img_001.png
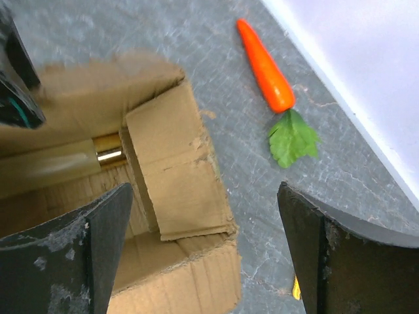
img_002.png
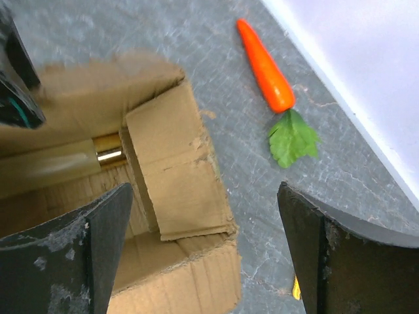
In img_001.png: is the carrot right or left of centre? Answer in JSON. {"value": "right"}
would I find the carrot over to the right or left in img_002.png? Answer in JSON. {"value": "right"}
